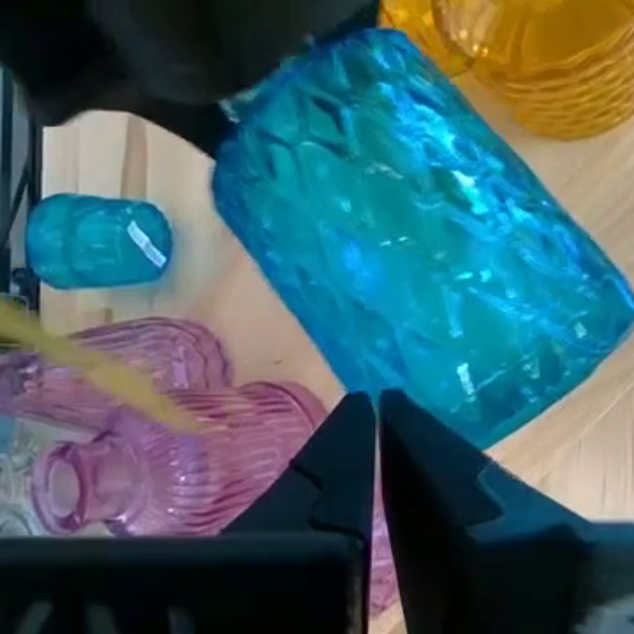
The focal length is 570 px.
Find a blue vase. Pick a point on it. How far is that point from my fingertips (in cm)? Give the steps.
Where the fingertips would meet: at (374, 413), depth ~ 10.9 cm
Blue vase: at (462, 302), depth ~ 11.3 cm
Forward = object depth - fingertip depth = 11.3 - 10.9 = 0.4 cm
Right of the fingertips ~ 1.8 cm
Down from the fingertips ~ -2.1 cm
Distance = sqrt(forward**2 + right**2 + down**2) = sqrt(0.4**2 + 1.8**2 + (-2.1)**2) = 2.8 cm
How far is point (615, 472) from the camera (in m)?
0.253
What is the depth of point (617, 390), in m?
0.216
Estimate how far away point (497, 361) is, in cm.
11.3
